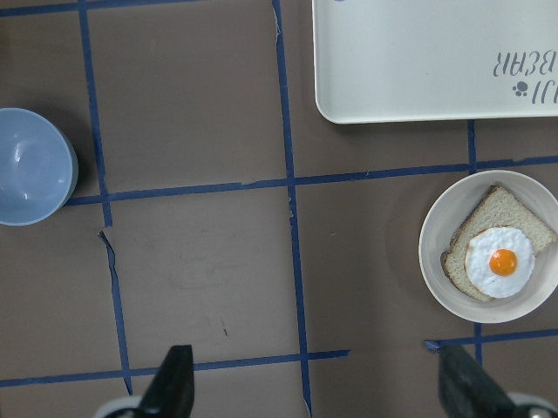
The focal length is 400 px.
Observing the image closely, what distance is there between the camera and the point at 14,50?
495mm

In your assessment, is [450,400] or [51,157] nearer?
[450,400]

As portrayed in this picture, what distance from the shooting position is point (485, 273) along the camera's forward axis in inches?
20.26

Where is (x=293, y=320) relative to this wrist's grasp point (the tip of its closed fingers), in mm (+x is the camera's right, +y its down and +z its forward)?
(4, 90, 379)

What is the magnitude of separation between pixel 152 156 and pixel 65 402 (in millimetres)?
351

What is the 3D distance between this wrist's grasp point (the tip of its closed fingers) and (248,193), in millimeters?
374

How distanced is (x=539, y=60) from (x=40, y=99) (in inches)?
24.93

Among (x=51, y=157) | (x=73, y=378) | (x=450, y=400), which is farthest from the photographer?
(x=73, y=378)

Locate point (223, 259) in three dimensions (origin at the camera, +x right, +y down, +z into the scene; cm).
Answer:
(-7.5, 6.3, 52.8)

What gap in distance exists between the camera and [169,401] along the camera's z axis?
0.380 ft

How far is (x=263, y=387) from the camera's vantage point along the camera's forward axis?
0.546 metres

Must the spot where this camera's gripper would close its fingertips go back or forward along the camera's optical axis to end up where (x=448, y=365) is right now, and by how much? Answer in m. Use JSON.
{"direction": "back", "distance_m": 0.023}

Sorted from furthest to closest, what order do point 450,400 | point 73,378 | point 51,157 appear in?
point 73,378 → point 51,157 → point 450,400

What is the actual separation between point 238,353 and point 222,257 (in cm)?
13.3

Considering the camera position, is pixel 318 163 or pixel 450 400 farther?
pixel 318 163

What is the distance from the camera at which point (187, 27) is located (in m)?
0.500

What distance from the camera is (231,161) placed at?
0.517 m

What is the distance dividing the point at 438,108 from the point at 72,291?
529mm

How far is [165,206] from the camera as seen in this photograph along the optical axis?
51.9 centimetres

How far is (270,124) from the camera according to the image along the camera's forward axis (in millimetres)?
514

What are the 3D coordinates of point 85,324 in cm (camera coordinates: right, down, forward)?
(-25.7, 14.9, 53.0)

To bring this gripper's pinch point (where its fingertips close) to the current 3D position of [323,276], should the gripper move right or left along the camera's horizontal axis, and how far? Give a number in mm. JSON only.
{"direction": "right", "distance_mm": 43}

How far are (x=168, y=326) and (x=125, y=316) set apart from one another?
58mm

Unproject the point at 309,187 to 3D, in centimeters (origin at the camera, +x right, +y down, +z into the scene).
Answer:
(3.7, -3.0, 52.3)

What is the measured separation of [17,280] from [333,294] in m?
0.412

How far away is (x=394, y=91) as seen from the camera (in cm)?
51.3

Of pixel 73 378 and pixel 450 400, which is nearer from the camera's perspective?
pixel 450 400
